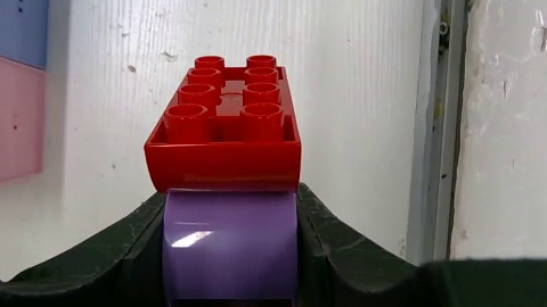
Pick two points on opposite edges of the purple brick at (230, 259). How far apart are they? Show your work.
Physical span ≈ 2.5 cm
Endpoints: (230, 192), (230, 299)
Apparent span = 299 − 192 = 107 px
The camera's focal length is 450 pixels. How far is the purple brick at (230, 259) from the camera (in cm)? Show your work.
Depth = focal length × physical span / apparent span = 450 × 2.5 / 107 = 10.5 cm
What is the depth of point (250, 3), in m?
0.318
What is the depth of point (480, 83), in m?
0.324
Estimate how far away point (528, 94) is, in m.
0.326
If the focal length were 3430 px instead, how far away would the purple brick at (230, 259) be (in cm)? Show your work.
Depth = focal length × physical span / apparent span = 3430 × 2.5 / 107 = 80.1 cm
